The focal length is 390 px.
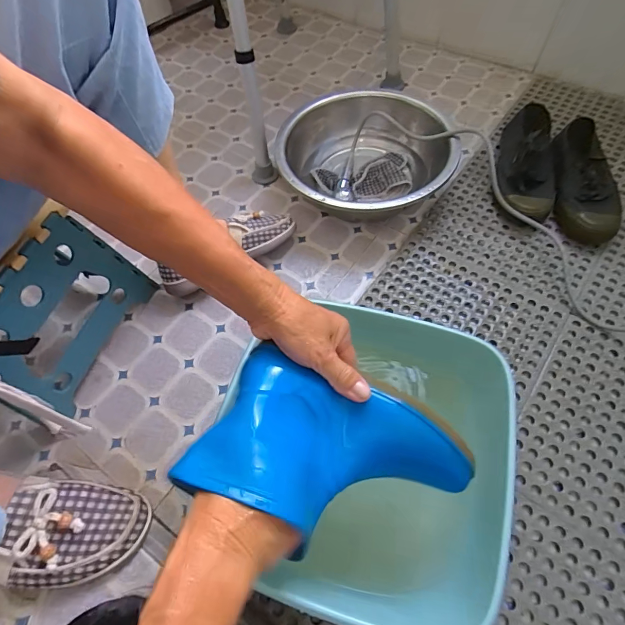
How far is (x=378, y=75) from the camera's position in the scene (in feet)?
3.159

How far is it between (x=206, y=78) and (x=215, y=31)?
0.274 metres

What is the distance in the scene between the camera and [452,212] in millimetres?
730

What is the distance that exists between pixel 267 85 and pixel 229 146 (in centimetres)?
26.0

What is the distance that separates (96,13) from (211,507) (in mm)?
425

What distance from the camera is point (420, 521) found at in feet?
1.571

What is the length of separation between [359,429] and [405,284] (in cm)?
36.3

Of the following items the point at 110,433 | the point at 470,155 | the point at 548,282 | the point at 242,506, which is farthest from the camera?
the point at 470,155

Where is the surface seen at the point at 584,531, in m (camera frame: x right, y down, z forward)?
(0.331, 0.266, 0.470)

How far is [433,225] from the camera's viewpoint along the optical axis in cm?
71.7

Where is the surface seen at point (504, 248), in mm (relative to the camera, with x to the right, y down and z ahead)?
(341, -113, 684)

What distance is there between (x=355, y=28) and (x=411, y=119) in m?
0.556

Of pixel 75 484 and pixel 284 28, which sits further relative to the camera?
pixel 284 28

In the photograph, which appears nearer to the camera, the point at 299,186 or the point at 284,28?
the point at 299,186

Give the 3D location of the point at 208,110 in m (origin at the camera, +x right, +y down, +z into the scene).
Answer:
(-0.260, -0.504, 0.964)

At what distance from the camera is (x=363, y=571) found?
0.425 m

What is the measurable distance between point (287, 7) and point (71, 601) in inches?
56.47

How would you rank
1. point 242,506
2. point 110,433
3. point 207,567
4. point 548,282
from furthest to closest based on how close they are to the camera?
1. point 548,282
2. point 110,433
3. point 242,506
4. point 207,567

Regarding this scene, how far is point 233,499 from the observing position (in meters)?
0.272

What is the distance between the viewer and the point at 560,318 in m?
0.611

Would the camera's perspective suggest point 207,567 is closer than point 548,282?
Yes

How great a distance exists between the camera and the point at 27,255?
465 millimetres

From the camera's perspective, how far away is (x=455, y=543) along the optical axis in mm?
438
